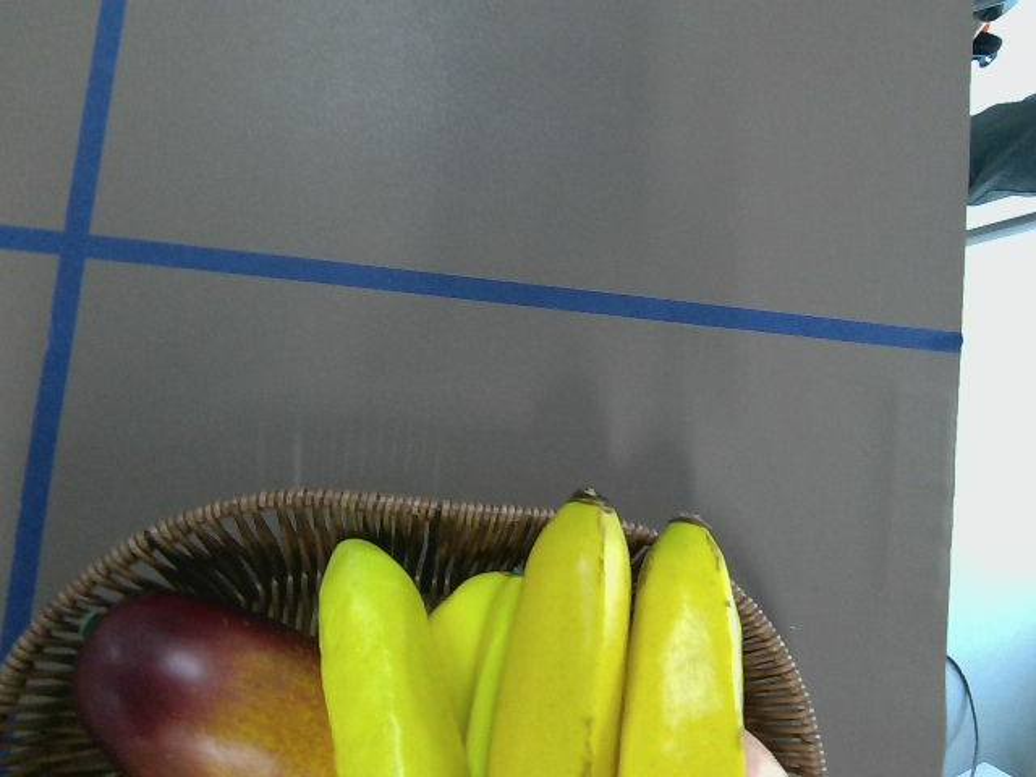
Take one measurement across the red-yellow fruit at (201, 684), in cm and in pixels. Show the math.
Real span ≈ 8.2 cm
Edges: (72, 684), (319, 684)
Apparent span = 319 - 72 = 247 px
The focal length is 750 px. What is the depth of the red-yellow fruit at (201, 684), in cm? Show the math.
Depth = focal length × real span / apparent span = 750 × 8.2 / 247 = 24.9 cm
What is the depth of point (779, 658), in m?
0.294
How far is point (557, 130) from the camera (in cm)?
34.2
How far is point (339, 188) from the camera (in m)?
0.327
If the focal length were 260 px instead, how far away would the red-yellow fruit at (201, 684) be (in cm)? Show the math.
Depth = focal length × real span / apparent span = 260 × 8.2 / 247 = 8.6 cm
